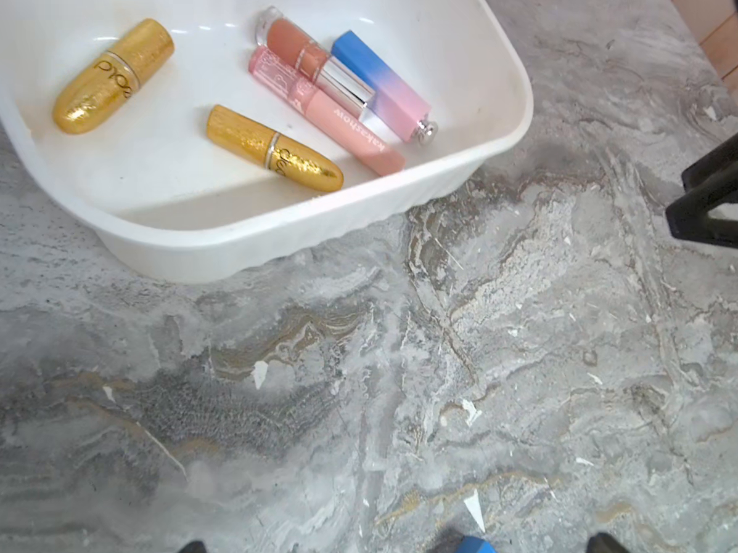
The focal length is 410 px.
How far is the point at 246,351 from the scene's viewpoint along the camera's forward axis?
204 mm

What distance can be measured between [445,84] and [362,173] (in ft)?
0.282

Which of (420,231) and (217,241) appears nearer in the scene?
(217,241)

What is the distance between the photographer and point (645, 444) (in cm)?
25.7

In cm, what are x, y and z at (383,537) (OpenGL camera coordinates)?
(0.7, -11.8, -19.0)

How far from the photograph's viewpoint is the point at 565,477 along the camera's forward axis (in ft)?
0.755

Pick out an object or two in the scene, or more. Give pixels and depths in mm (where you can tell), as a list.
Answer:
- storage box (267, 247)
- blue-to-pink lipstick (382, 78): 271 mm

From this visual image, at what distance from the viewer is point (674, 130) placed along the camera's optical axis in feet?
1.359

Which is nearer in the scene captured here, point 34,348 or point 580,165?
point 34,348

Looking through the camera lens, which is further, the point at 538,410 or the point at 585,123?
the point at 585,123

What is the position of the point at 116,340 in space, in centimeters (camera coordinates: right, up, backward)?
(-11.0, -2.7, -19.0)

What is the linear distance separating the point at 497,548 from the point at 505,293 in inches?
5.56

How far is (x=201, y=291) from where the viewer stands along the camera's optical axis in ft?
0.686

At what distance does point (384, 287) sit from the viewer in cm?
24.1

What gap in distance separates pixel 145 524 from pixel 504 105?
266 mm

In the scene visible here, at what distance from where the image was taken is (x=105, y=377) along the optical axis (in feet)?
0.600

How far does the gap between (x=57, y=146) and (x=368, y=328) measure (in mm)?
169

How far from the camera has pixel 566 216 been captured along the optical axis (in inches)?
12.34
